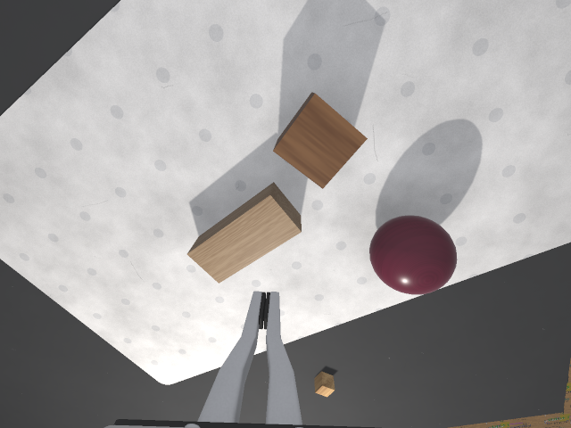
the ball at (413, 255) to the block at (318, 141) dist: 109 mm
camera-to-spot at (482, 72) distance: 185 mm
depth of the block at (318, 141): 168 mm
